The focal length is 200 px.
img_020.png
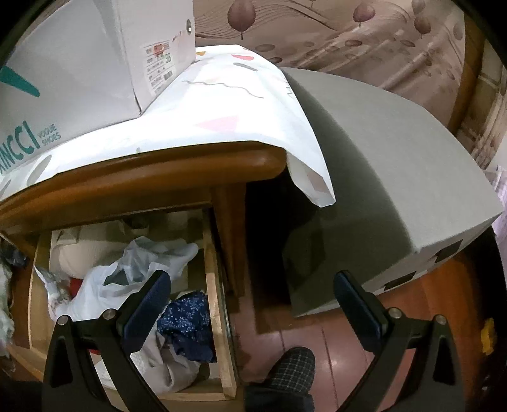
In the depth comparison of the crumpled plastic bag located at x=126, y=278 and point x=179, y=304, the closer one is the crumpled plastic bag located at x=126, y=278.
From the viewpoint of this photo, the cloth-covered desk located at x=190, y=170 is 9.5 cm away.
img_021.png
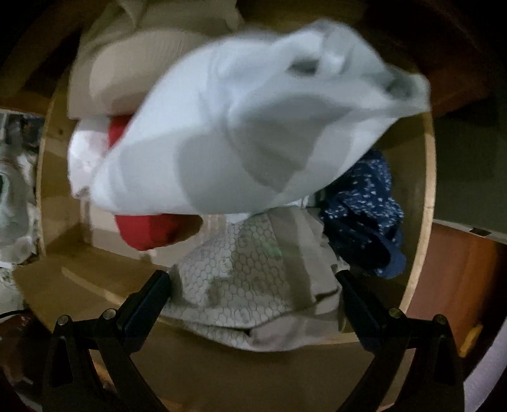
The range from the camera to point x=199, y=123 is 6.2 cm.
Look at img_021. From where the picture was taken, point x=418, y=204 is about 10.3 cm away.
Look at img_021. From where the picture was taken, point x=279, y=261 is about 9.0 cm away.
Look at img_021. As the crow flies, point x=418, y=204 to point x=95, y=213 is 32.6 cm.
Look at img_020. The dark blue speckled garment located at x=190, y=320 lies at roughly 18.3 cm from the camera.
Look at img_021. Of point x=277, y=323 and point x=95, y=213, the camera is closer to point x=277, y=323.
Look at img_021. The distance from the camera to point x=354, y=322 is 7.4 cm.
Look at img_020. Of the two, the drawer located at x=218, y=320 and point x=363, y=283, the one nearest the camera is point x=363, y=283.
